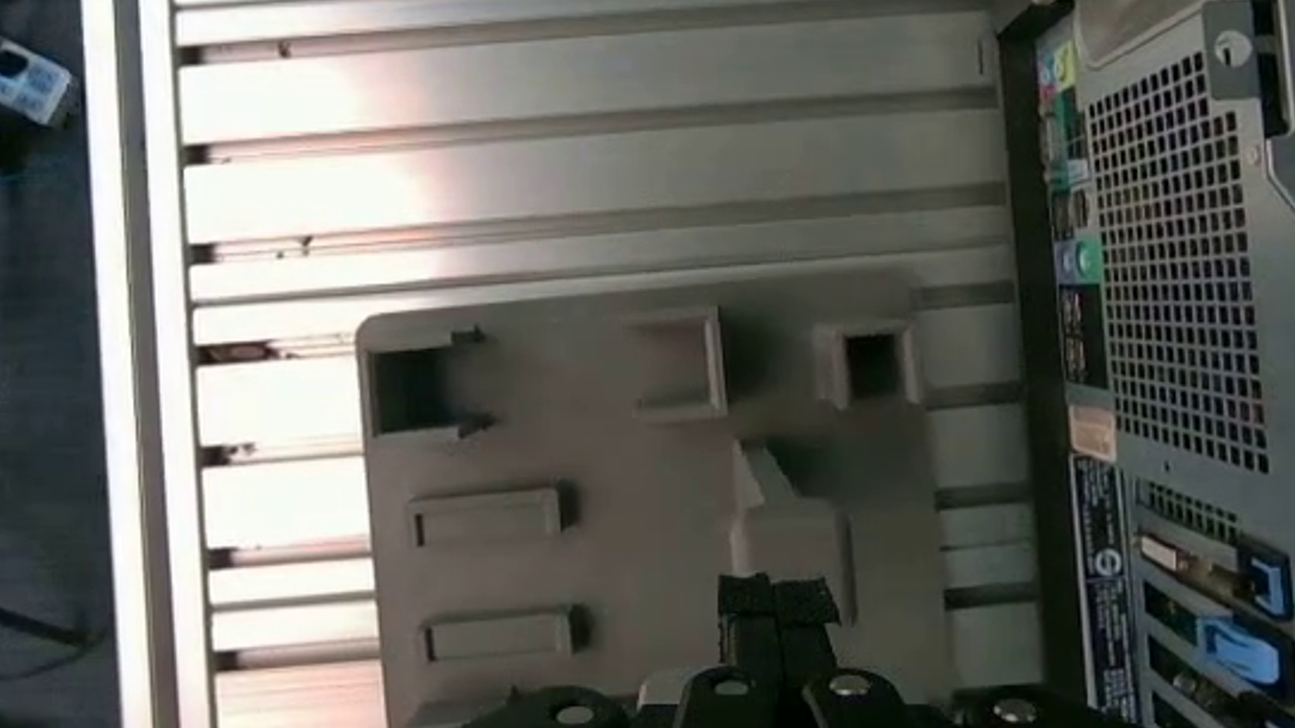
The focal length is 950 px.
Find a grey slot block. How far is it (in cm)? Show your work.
Location: (444, 521)
Endpoints: (411, 525), (561, 512)
Size in the image = sqrt((561 - 411)**2 + (525 - 512)**2) = 151 px
Physical size ~ 5.6 cm
Distance = focal length * physical size / size in the image = 950 * 5.6 / 151 = 35.2 cm
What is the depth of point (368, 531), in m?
0.367
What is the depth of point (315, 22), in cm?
37.6
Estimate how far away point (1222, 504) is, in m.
0.254
